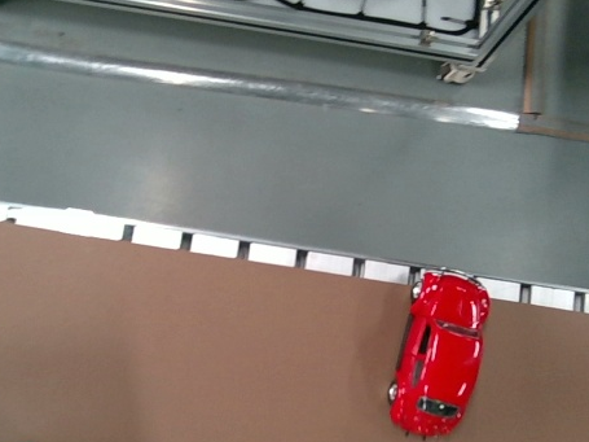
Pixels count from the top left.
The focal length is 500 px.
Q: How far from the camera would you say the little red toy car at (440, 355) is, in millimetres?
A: 304 mm
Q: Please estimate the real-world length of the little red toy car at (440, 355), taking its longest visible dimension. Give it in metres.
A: 0.108 m
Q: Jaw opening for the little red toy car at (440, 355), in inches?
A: 1.9 in
